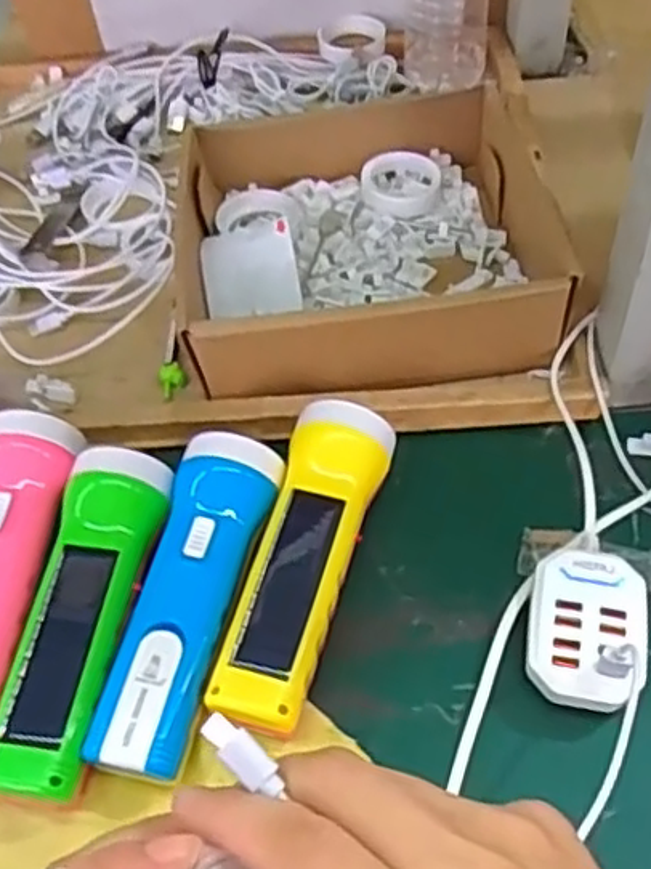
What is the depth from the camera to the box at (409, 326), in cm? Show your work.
Edges: (174, 271), (581, 273)
True size parallel to the image plane ~ 25.1 cm
Apparent size = sqrt((581 - 174)**2 + (273 - 271)**2) = 407 px
Focal length ~ 910 px
Depth = focal length * true size / apparent size = 910 * 25.1 / 407 = 56.1 cm
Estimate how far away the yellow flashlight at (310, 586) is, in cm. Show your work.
Edges: (356, 402), (247, 726)
True size parallel to the image plane ~ 16.9 cm
Apparent size = sqrt((356 - 247)**2 + (726 - 402)**2) = 342 px
Depth = focal length * true size / apparent size = 910 * 16.9 / 342 = 45.0 cm
